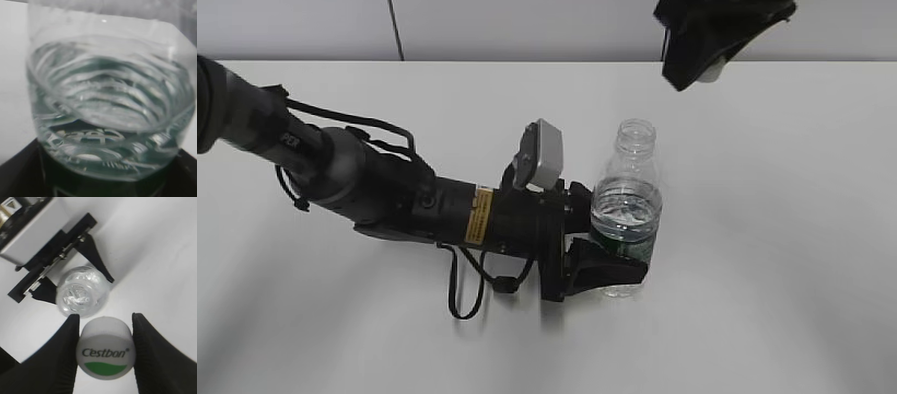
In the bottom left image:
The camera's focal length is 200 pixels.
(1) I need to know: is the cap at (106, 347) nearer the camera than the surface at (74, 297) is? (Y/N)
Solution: Y.
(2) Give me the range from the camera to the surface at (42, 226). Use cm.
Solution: 17.8
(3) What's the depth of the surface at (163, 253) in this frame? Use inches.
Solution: 12.2
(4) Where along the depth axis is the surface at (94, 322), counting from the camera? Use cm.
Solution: 11.0
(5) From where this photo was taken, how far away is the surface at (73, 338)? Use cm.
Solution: 9.7
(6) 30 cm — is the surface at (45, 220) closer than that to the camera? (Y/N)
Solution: Y.
